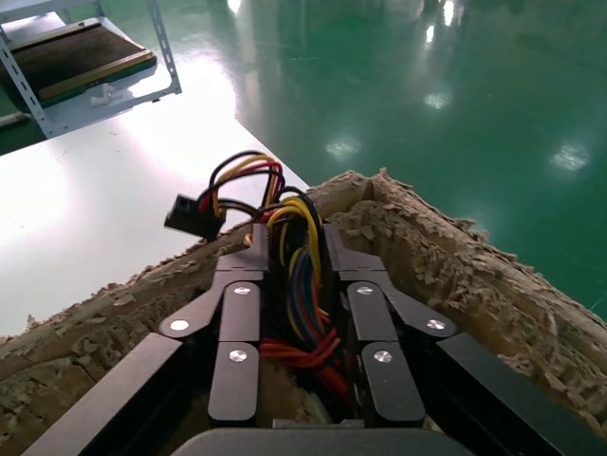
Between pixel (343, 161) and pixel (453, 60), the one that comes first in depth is pixel (343, 161).
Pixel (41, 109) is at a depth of 1.24 metres.
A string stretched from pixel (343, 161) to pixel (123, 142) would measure 1.21 metres.
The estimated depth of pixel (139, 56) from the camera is 1.54 metres.
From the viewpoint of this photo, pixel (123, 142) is 0.74 metres away.
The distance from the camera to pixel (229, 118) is 0.80 metres.
